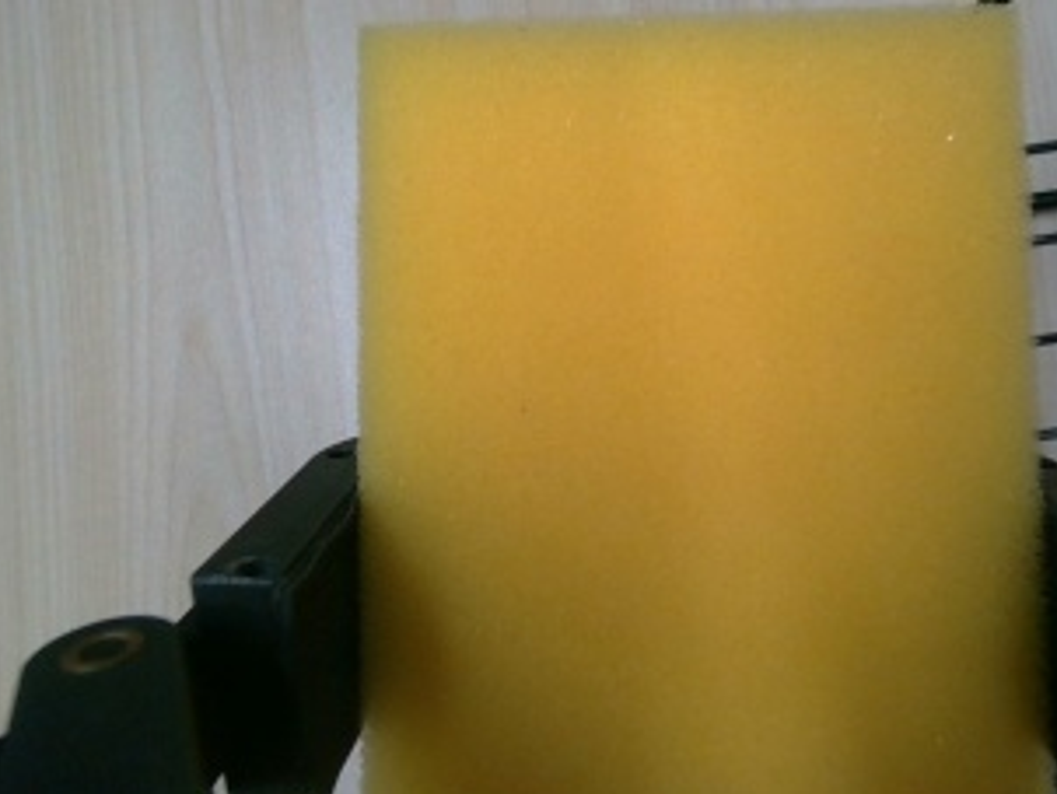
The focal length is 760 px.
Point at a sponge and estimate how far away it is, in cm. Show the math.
Position in the image: (694, 435)
Edges: (363, 433), (1032, 423)
Size in pixels = √((1032 - 363)² + (433 - 423)²) = 669 px
True size ≈ 6.1 cm
Distance from the camera = focal length × true size / size in pixels = 760 × 6.1 / 669 = 6.9 cm
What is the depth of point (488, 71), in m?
0.07
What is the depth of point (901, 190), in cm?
6.6
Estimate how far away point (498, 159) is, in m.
0.07
